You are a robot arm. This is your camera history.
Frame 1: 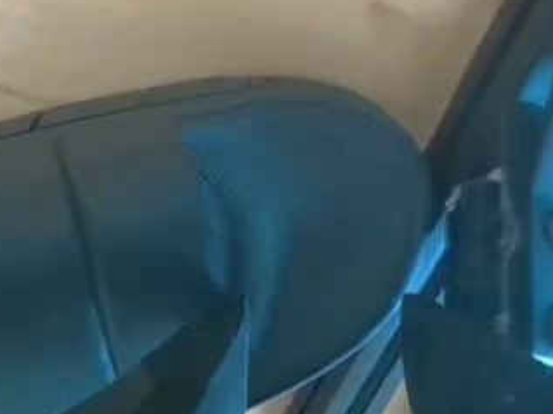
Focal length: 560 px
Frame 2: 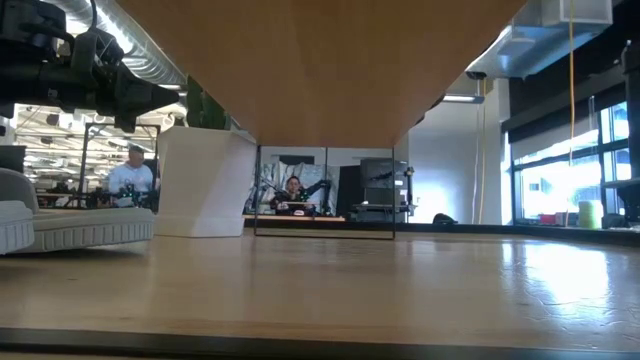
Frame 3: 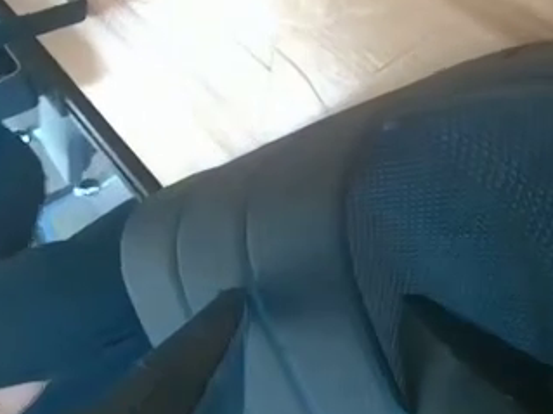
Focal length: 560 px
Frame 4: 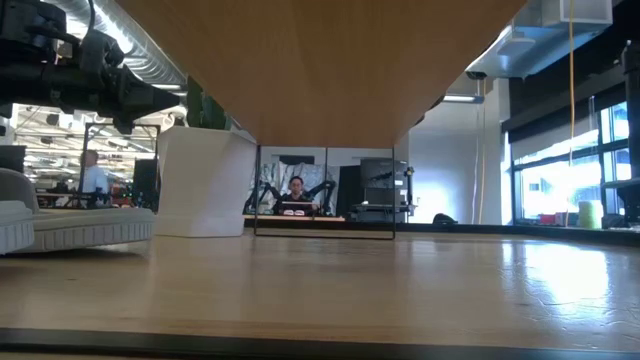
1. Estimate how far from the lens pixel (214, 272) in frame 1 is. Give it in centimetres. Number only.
13.0
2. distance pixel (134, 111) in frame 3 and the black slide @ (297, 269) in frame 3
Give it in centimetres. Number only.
18.2
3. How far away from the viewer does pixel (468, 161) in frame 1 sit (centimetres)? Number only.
15.4
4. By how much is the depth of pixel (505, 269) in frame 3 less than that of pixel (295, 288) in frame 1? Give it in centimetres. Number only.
4.8
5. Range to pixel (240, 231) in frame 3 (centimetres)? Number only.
12.0
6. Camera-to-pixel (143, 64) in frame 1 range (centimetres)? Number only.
13.8
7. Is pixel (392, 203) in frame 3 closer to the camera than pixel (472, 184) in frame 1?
yes
